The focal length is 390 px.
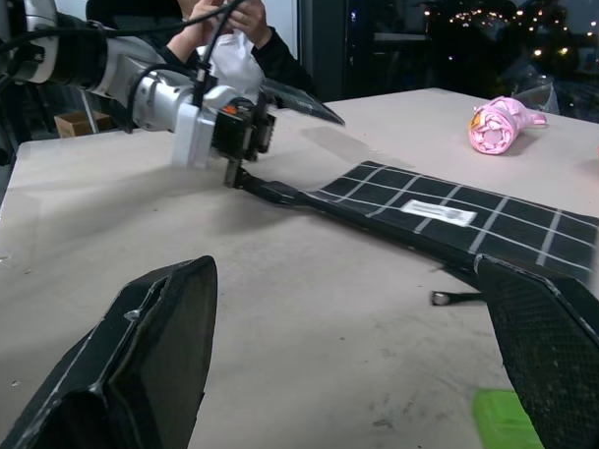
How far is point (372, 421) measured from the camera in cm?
17.4

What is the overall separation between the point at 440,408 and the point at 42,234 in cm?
34.3

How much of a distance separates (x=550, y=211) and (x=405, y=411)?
9.77 inches

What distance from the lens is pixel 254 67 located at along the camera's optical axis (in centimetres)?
101.9

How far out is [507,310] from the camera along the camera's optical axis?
0.280 ft

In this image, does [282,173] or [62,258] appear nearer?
[62,258]

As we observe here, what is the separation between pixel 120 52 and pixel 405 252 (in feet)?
0.962

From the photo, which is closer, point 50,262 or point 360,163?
point 50,262

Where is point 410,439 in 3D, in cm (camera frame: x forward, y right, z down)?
(16.6, 4.9, 9.5)

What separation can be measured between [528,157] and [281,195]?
0.324 metres

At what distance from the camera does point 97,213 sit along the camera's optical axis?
36.8 cm

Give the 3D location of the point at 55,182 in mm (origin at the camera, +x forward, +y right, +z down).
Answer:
(443, -281, -49)

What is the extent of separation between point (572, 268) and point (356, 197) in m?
0.173

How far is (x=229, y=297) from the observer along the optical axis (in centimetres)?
25.4

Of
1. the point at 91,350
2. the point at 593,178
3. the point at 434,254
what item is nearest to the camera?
the point at 91,350

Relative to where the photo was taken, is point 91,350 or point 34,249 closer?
point 91,350

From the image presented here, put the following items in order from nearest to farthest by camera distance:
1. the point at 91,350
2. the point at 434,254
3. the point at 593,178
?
1. the point at 91,350
2. the point at 434,254
3. the point at 593,178

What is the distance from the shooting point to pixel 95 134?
61.5 centimetres

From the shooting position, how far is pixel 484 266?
95 mm

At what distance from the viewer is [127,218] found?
355 millimetres

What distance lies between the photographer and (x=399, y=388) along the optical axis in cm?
18.9

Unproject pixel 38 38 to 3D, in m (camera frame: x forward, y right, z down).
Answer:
(0.285, -0.194, -0.138)
